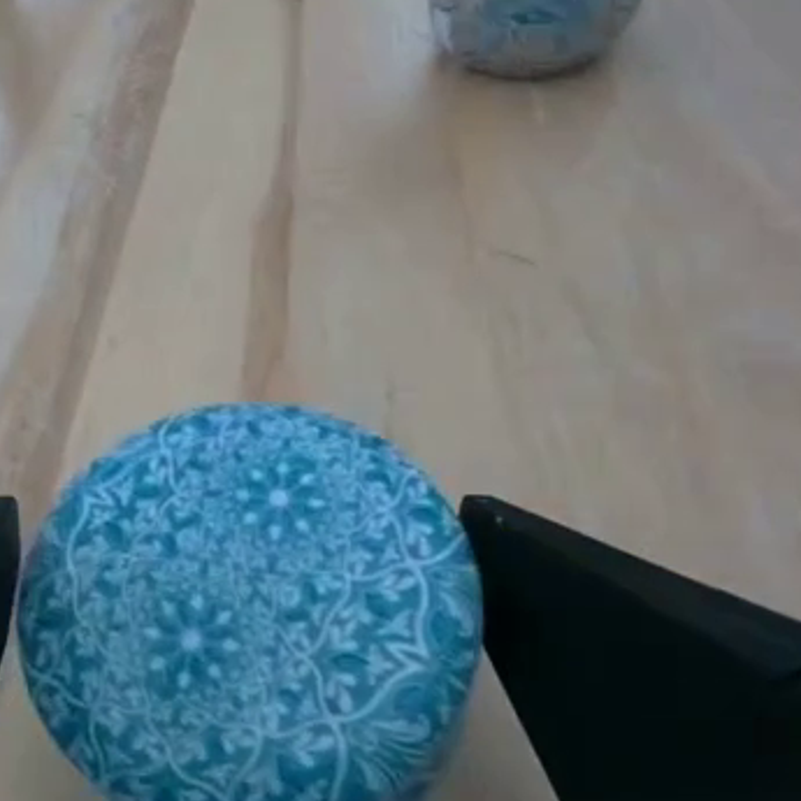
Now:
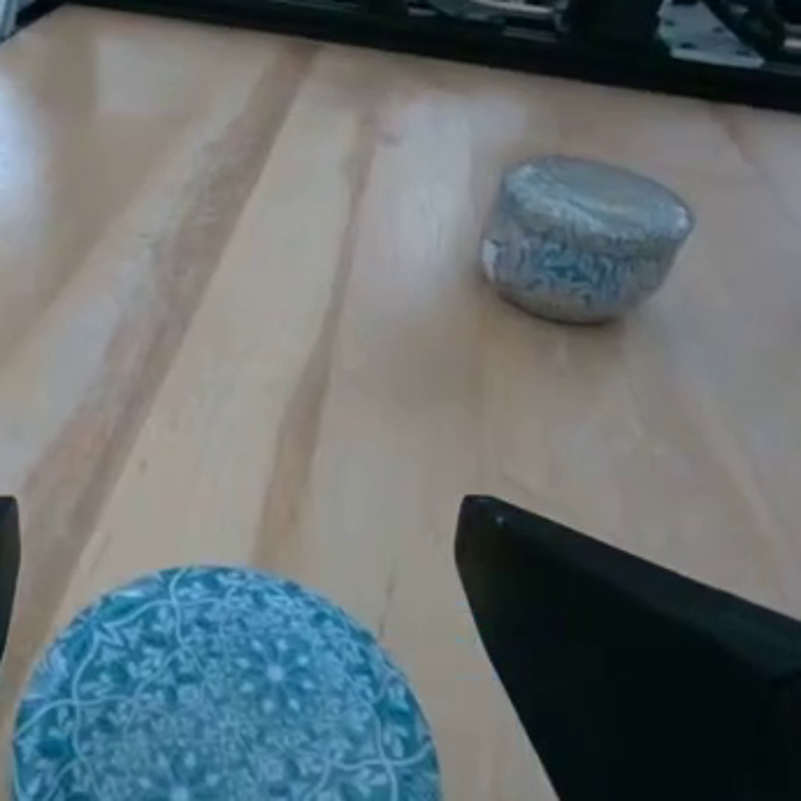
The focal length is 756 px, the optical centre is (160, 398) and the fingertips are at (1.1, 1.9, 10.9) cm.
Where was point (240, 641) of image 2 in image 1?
[237, 474]
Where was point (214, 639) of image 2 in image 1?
[210, 478]
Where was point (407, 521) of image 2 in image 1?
[401, 326]
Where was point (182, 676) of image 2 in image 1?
[179, 521]
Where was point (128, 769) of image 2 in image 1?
[133, 622]
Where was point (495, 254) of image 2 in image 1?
[448, 21]
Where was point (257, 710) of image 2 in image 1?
[263, 539]
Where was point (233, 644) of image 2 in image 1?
[230, 478]
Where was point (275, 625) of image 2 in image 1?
[273, 451]
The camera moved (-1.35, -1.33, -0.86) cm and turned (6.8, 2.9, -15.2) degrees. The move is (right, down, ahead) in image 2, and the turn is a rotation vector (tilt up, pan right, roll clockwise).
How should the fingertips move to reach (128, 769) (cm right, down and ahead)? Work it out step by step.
Match in image 1: (133, 622)
Lens distortion: small
With the camera's turn undone = (133, 622) rotated by (-6.8, -2.9, 15.2) degrees = (20, 703)
Shift in x = 20 - 128 = -108 px
Pixels from centre = 20 - 160 = -140 px
Depth = (focal length * move right - pixels from centre * move ahead) / shift = (756 * (-1.35) - (-140) * (-0.86)) / (-108) = (-1020.6 - 120.4) / (-108) = -1141 / (-108) = 10.6 cm
Right of the camera = (x - centre x) * depth / focal length = (128 - 160) * 10.6 / 756 = -0.4 cm
Down from the camera = (y - centre y) * depth / focal length = (769 - 398) * 10.6 / 756 = 5.2 cm
Offset = (right, down, depth) - fingertips = (-0.4, 5.2, 10.6) - (1.1, 1.9, 10.9) = (-1.5, 3.3, -0.3) cm
Between the fingers? no
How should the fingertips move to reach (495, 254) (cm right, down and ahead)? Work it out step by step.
Match in image 1: (448, 21)
Lens distortion: small
With the camera's turn undone = (448, 21) rotated by (-6.8, -2.9, 15.2) degrees = (465, 209)
Shift in y = 209 - 254 = -45 px
Pixels from centre = 209 - 398 = -189 px
Depth = (focal length * move down - pixels from centre * move ahead) / shift = (756 * (-1.33) - (-189) * (-0.86)) / (-45) = (-1005.48 - 162.54) / (-45) = -1168.02 / (-45) = 26.0 cm
Right of the camera = (x - centre x) * depth / focal length = (495 - 160) * 26.0 / 756 = 11.5 cm
Down from the camera = (y - centre y) * depth / focal length = (254 - 398) * 26.0 / 756 = -5.0 cm
Offset = (right, down, depth) - fingertips = (11.5, -5.0, 26.0) - (1.1, 1.9, 10.9) = (10.4, -6.9, 15.1) cm
Between the fingers? no
